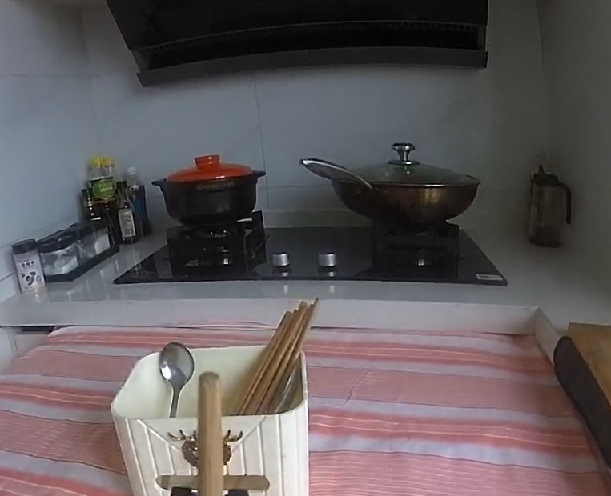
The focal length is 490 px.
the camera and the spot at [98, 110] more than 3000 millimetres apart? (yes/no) no
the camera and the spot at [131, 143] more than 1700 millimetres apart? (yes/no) no
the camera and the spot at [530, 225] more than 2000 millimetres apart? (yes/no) no
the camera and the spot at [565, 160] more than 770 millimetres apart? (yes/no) yes
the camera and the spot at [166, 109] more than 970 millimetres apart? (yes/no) yes
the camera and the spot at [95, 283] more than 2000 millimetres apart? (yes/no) no
